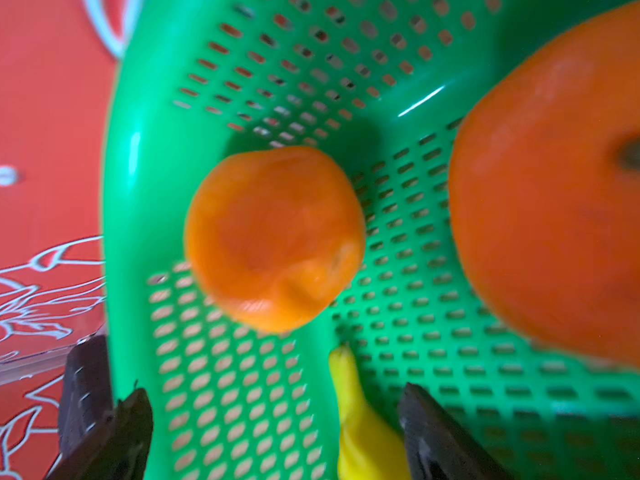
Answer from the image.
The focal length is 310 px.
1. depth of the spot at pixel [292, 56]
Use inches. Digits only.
4.2
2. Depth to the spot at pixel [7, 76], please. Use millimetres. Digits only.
118
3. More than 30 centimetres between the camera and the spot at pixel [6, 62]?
no
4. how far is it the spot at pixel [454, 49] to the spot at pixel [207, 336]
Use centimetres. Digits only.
14.8
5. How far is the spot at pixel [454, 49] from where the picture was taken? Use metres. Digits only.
0.112
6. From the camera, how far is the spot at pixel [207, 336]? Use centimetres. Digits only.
14.2
